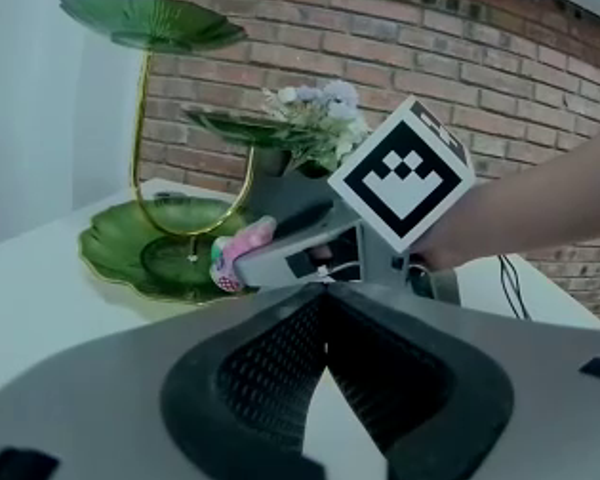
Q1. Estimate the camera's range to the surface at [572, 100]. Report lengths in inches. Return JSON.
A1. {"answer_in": 22}

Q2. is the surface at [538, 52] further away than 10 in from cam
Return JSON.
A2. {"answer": true}

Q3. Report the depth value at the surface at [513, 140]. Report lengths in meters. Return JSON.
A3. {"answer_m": 0.63}

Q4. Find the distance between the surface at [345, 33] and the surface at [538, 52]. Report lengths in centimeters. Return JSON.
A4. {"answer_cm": 56}

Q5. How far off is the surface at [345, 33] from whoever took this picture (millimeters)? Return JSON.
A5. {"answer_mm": 553}

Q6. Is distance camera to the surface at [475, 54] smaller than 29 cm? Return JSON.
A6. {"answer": false}

